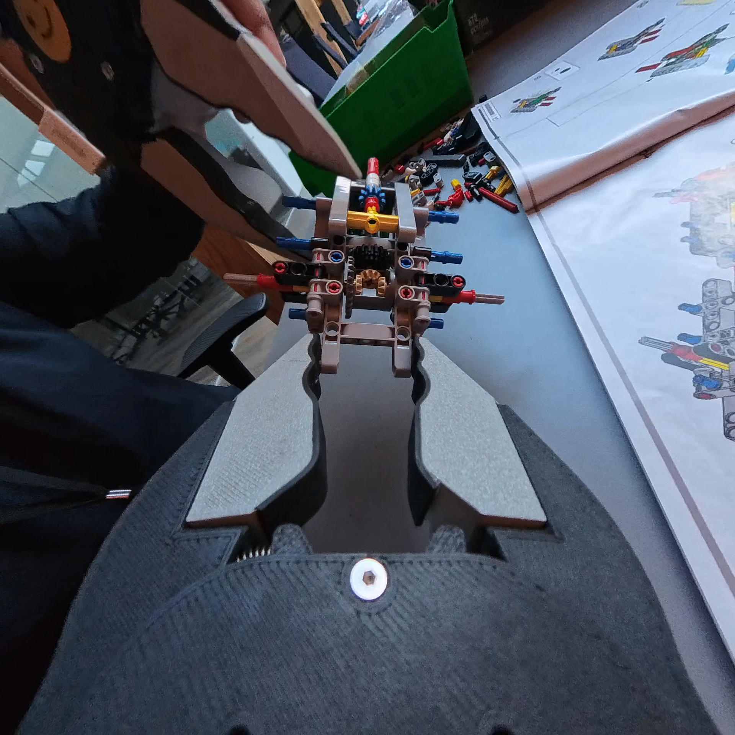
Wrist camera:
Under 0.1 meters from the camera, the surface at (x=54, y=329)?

no

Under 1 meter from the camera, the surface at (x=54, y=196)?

no

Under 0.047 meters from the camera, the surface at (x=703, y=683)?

no

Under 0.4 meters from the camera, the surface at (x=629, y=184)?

yes

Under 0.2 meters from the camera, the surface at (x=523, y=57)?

no

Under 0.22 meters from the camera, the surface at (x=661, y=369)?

yes

